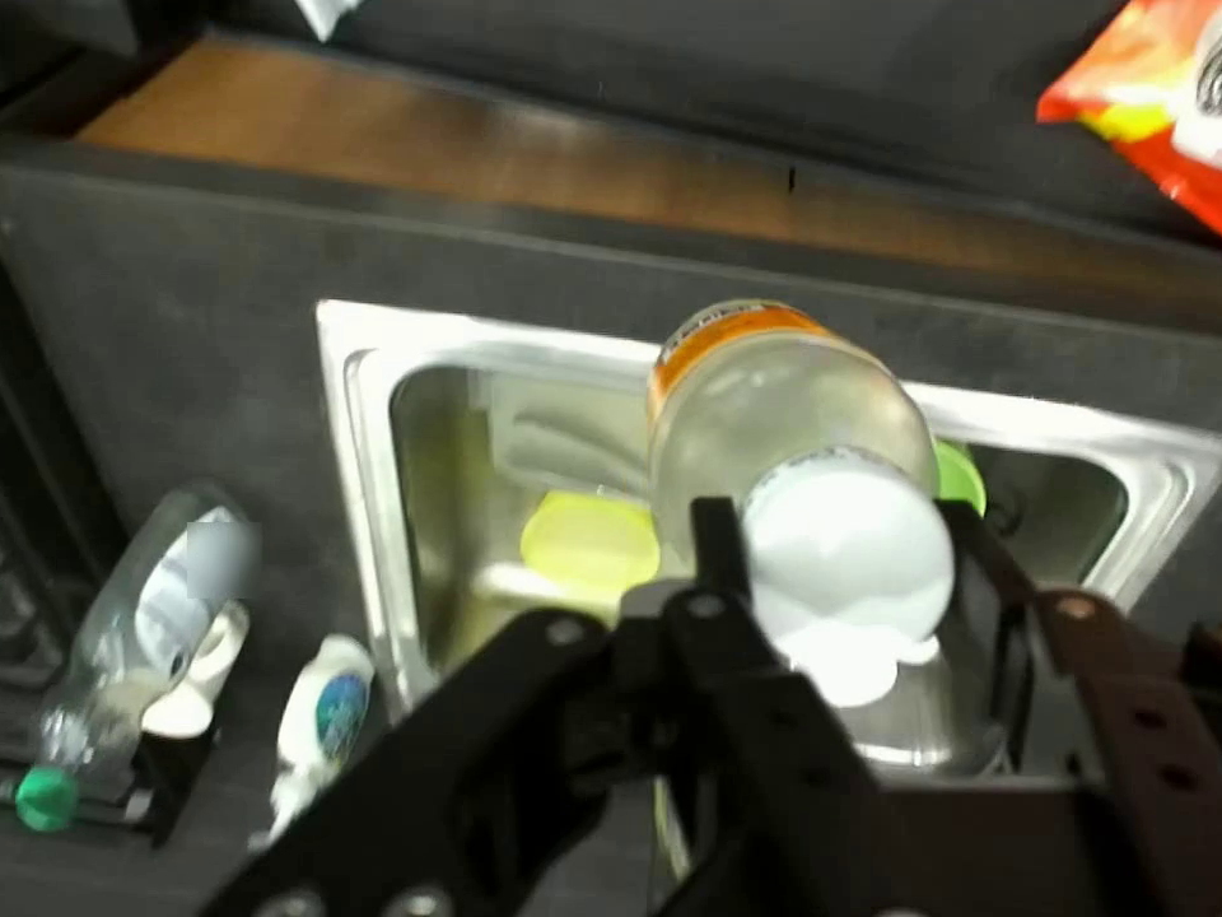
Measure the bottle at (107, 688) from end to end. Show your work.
True size ≈ 23.8 cm
Edge pixels: (23, 821), (228, 498)
Size in pixels = sqrt((228 - 23)^2 + (821 - 498)^2) = 383 px
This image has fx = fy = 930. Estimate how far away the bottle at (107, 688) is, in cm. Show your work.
Distance from the camera = focal length * true size / size in pixels = 930 * 23.8 / 383 = 57.8 cm
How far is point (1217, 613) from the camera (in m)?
0.648
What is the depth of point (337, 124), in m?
0.557
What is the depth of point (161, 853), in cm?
90.1
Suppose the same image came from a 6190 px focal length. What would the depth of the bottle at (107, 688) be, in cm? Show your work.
Distance from the camera = focal length * true size / size in pixels = 6190 * 23.8 / 383 = 384.7 cm
